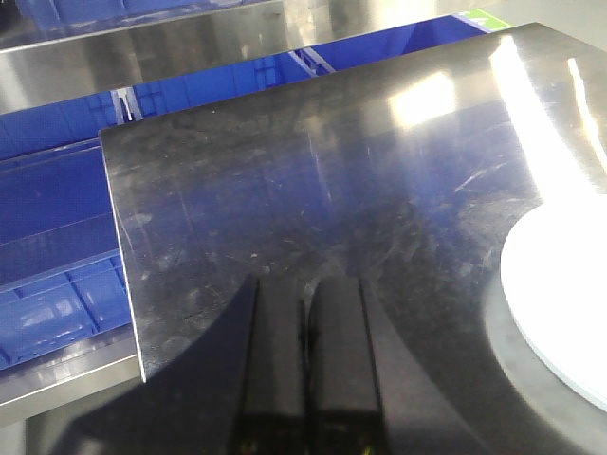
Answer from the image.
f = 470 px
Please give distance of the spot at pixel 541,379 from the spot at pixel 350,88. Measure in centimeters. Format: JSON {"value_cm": 37.1}
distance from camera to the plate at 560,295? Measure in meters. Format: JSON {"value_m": 0.320}
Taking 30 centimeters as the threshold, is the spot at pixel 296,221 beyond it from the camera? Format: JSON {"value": true}
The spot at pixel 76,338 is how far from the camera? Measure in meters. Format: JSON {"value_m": 0.779}
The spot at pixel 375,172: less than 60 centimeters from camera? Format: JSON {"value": true}
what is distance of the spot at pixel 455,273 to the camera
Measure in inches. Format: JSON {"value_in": 13.6}
